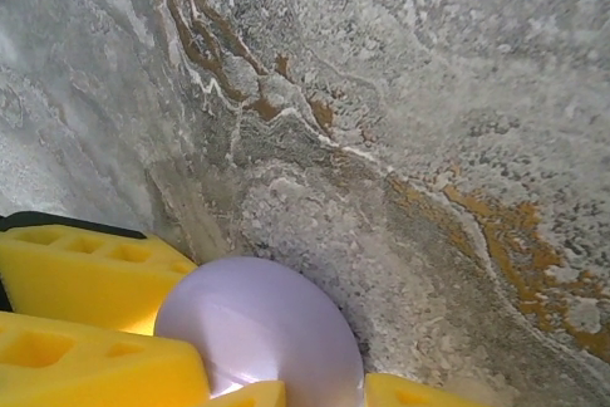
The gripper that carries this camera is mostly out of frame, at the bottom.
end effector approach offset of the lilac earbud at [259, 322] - 0.009m
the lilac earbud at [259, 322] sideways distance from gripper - left 0.013m
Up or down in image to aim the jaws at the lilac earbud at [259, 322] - up
